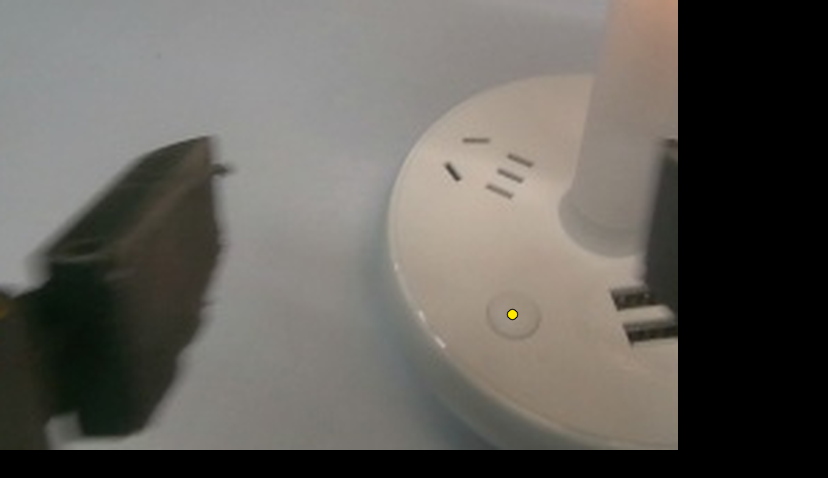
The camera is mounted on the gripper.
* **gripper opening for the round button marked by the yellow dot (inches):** 0.5
